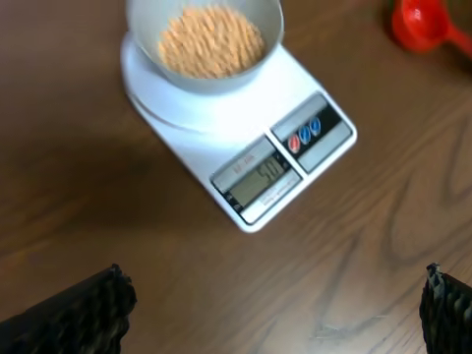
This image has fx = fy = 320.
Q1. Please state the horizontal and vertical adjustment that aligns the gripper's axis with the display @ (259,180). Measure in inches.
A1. left 0.7 in, then down 2.2 in

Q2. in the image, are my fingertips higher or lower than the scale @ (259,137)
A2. lower

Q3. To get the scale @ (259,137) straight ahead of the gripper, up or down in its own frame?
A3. down

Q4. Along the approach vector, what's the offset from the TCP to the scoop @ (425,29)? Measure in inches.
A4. 13.1 in

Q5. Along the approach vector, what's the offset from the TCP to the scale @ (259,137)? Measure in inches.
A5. 8.3 in

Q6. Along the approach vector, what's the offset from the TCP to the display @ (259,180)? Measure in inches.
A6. 7.3 in

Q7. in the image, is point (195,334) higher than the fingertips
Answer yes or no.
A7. no

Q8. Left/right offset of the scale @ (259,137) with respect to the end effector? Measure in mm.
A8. left 19 mm

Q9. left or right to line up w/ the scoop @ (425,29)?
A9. right

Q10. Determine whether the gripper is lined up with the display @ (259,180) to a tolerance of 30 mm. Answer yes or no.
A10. no

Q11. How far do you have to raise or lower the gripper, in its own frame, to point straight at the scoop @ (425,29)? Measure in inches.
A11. up 2.6 in

